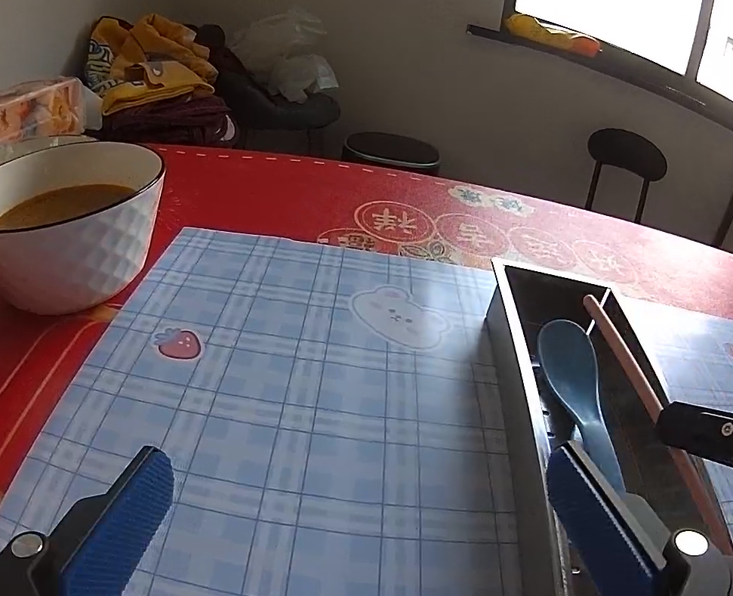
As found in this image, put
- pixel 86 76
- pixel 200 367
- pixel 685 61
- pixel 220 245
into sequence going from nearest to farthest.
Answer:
pixel 200 367
pixel 220 245
pixel 86 76
pixel 685 61

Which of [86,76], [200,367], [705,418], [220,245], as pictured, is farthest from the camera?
[86,76]

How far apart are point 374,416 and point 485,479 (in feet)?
0.207

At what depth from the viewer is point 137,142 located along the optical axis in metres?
0.593

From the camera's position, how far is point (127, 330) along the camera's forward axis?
247mm

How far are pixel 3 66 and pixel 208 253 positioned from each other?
1.809 ft

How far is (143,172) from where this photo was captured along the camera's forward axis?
0.292m

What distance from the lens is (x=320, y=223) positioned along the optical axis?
39.2 cm

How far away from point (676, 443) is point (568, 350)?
0.374 feet

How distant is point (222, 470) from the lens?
7.34 inches

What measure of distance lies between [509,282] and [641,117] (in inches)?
46.69

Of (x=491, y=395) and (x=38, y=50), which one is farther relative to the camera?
(x=38, y=50)

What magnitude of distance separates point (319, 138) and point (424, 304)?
36.42 inches

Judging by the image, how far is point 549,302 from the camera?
29.8cm

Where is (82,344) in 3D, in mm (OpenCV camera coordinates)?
(-163, 26, 232)

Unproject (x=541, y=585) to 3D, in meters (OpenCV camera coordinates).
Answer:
(0.063, 0.102, 0.135)

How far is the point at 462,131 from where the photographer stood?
1.168m

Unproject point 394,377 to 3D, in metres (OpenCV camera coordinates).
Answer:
(0.015, 0.043, 0.251)

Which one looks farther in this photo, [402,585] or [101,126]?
[101,126]

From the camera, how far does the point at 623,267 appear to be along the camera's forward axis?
423mm

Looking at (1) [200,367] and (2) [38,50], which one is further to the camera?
(2) [38,50]

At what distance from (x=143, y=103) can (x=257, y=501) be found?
2.052 feet

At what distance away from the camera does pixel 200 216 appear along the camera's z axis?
37.5cm
